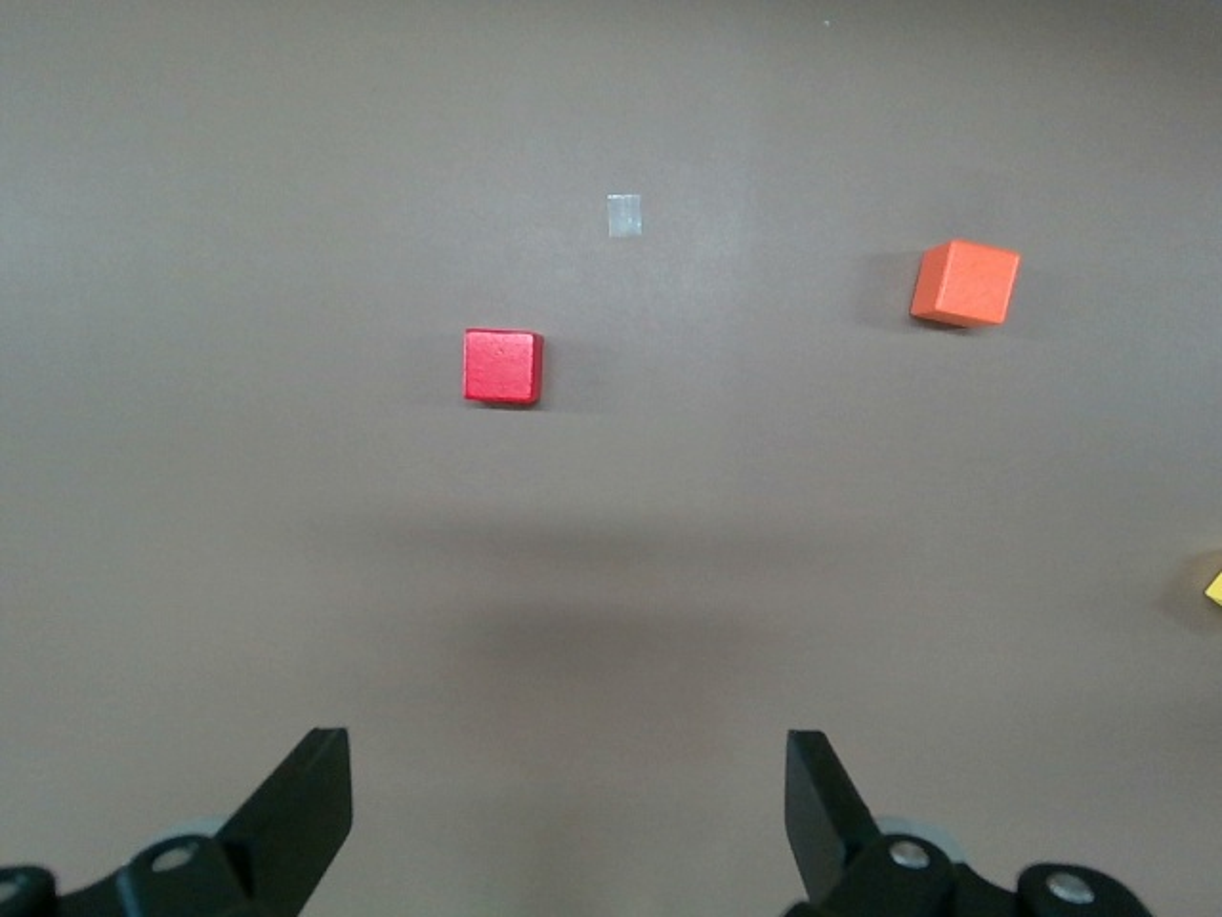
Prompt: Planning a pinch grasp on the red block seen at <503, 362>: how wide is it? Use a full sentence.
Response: The physical width of the red block seen at <503, 362> comes out to 5.3 centimeters.

